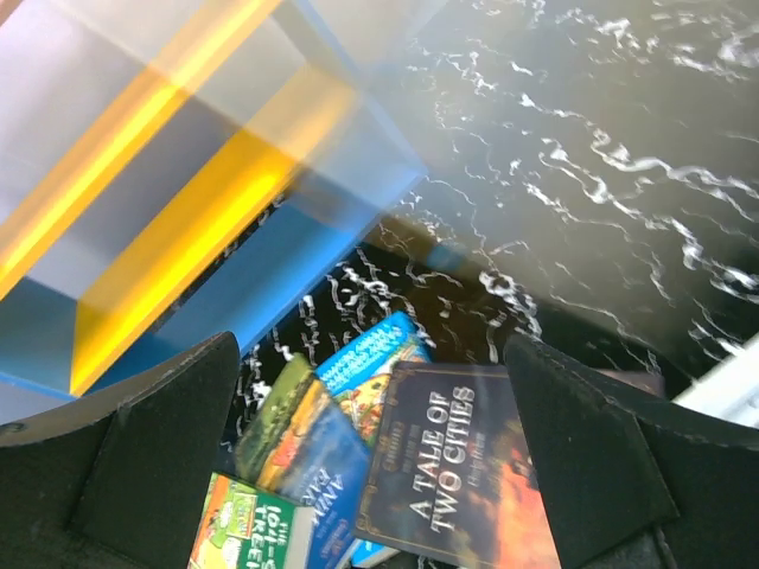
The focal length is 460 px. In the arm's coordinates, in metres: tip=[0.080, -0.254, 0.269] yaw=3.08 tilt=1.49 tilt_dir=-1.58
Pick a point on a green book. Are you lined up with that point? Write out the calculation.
Green book: pixel (252, 528)
Going straight down, the gripper lands at: (574, 493)
Offset right in the image ≈ -0.288 m
Offset up in the image ≈ -0.007 m
Image right, in the arm's axes = (cos(yaw), sin(yaw)) = (cos(3.08), sin(3.08)) = (-0.998, 0.062)
Image up, in the arm's axes = (-sin(yaw), cos(yaw)) = (-0.062, -0.998)
Move = offset right * image right + offset up * image up = -0.288 * (-0.998, 0.062) + (-0.007) * (-0.062, -0.998) = (0.288, -0.011) m
Target = tip + move = (0.080, -0.254) + (0.288, -0.011) = (0.368, -0.265) m
Length of the move = sqrt(0.288^2 + (-0.011)^2) = 0.288 m
Lined up (within 0.02 m)? 0.288 >= 0.02, so no
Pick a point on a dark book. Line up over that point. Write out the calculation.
Dark book: pixel (452, 497)
Going straight down, the gripper lands at: (574, 493)
Offset right in the image ≈ -0.076 m
Offset up in the image ≈ -0.002 m
Image right, in the arm's axes = (cos(yaw), sin(yaw)) = (cos(3.08), sin(3.08)) = (-0.998, 0.062)
Image up, in the arm's axes = (-sin(yaw), cos(yaw)) = (-0.062, -0.998)
Move = offset right * image right + offset up * image up = -0.076 * (-0.998, 0.062) + (-0.002) * (-0.062, -0.998) = (0.076, -0.003) m
Target = tip + move = (0.080, -0.254) + (0.076, -0.003) = (0.156, -0.257) m
Length of the move = sqrt(0.076^2 + (-0.003)^2) = 0.076 m
Lined up to begin with (within 0.02 m)? 0.076 >= 0.02, so no
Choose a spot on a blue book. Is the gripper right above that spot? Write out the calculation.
Blue book: pixel (299, 451)
Going straight down, the gripper lands at: (574, 493)
Offset right in the image ≈ -0.247 m
Offset up in the image ≈ 0.061 m
Image right, in the arm's axes = (cos(yaw), sin(yaw)) = (cos(3.08), sin(3.08)) = (-0.998, 0.062)
Image up, in the arm's axes = (-sin(yaw), cos(yaw)) = (-0.062, -0.998)
Move = offset right * image right + offset up * image up = -0.247 * (-0.998, 0.062) + 0.061 * (-0.062, -0.998) = (0.243, -0.076) m
Target = tip + move = (0.080, -0.254) + (0.243, -0.076) = (0.323, -0.330) m
Length of the move = sqrt(0.243^2 + (-0.076)^2) = 0.255 m
Lined up (within 0.02 m)? 0.255 >= 0.02, so no
